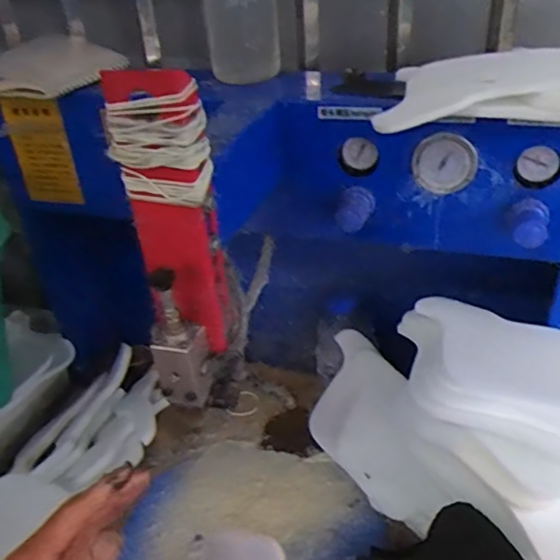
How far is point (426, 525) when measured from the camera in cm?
58.6

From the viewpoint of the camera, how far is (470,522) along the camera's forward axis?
0.557m

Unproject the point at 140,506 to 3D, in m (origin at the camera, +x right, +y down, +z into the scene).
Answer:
(-0.169, 0.273, 0.686)

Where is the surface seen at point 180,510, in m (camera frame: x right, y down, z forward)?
(-0.119, 0.275, 0.679)

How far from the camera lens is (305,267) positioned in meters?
0.755

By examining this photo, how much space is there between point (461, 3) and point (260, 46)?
26.1 cm

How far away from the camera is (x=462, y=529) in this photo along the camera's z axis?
55.8 centimetres

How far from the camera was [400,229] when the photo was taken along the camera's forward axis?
0.574 metres

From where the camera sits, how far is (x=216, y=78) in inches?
23.41

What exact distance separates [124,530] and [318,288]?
38.4cm

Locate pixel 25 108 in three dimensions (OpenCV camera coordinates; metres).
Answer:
(-0.288, -0.195, 0.643)

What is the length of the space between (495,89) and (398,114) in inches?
3.16

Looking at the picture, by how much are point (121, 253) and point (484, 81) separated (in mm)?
650

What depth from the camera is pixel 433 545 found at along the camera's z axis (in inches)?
22.26

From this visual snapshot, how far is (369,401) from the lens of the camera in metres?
0.674

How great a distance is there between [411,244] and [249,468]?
35.5 centimetres

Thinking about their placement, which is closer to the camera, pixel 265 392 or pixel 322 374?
pixel 322 374

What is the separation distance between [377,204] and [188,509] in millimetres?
420

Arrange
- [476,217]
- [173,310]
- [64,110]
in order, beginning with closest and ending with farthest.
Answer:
[173,310] < [476,217] < [64,110]

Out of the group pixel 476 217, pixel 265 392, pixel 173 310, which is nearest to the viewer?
pixel 173 310

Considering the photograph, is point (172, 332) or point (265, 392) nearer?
point (172, 332)

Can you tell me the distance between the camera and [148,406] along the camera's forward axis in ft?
2.558

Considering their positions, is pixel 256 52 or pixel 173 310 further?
pixel 256 52
